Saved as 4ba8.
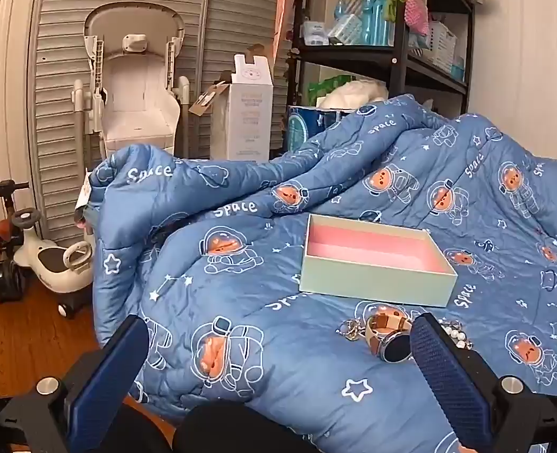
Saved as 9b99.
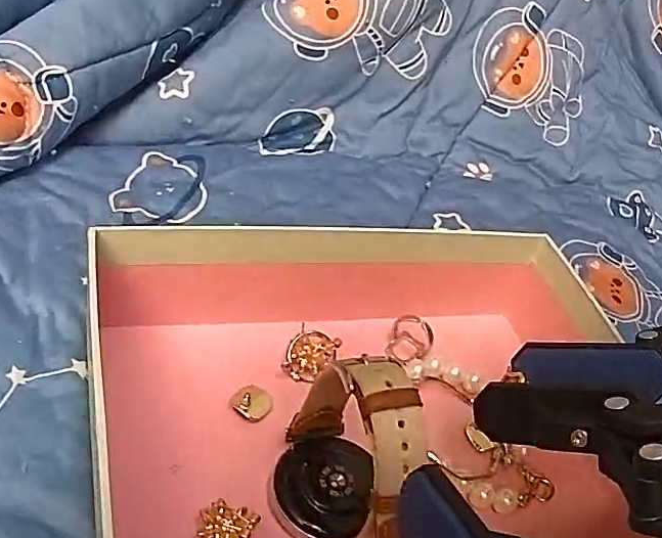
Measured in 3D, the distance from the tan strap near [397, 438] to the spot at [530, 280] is 6 inches.
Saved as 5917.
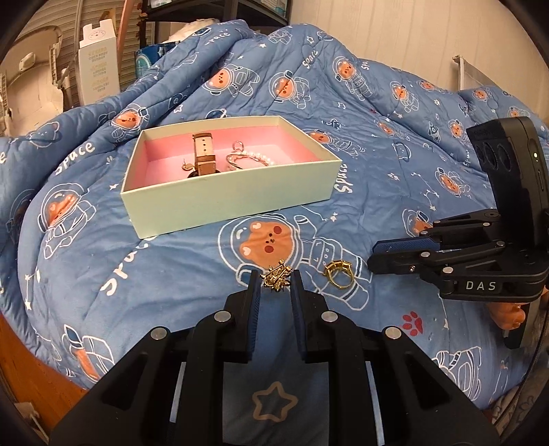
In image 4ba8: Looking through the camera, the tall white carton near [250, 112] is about 32 inches away.
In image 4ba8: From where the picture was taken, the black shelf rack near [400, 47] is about 33 inches away.
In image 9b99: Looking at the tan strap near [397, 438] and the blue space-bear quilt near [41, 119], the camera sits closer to the tan strap.
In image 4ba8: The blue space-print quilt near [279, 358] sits 11 inches from the camera.
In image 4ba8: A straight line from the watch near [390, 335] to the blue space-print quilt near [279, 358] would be 5 inches long.
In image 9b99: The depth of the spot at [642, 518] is 5 inches.
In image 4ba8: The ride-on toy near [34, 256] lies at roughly 44 inches from the camera.
